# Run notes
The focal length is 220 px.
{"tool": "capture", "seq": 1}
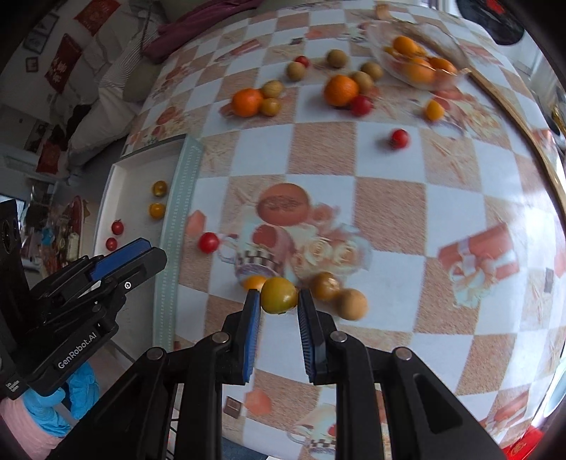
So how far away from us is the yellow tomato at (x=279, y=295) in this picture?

Estimated at 0.113 meters.

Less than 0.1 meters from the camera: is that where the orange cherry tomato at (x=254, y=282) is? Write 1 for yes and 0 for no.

0

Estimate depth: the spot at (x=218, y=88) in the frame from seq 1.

Around 0.267 meters.

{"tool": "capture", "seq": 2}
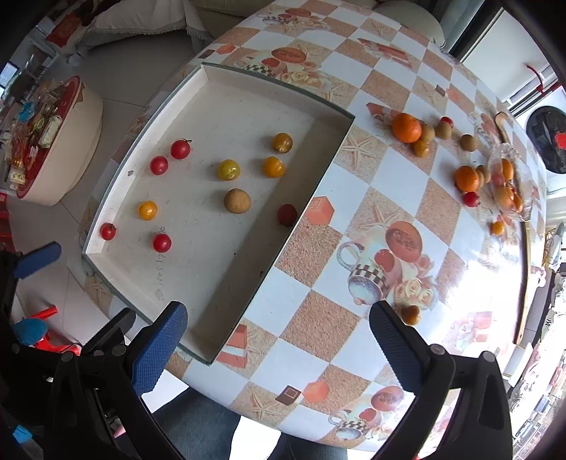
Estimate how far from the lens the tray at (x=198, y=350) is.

Estimated at 0.189 meters.

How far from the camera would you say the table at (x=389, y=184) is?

Approximately 0.217 meters.

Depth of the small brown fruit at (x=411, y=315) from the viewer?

About 0.192 meters.

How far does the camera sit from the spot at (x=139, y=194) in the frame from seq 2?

That's 0.221 meters.

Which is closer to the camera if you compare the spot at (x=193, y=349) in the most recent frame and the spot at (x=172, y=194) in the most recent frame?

It looks like the spot at (x=193, y=349) in the most recent frame is nearer.

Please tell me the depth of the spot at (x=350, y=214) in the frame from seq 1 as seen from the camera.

0.176 meters from the camera.

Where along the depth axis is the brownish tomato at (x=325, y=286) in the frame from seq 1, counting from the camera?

That's 0.157 meters.

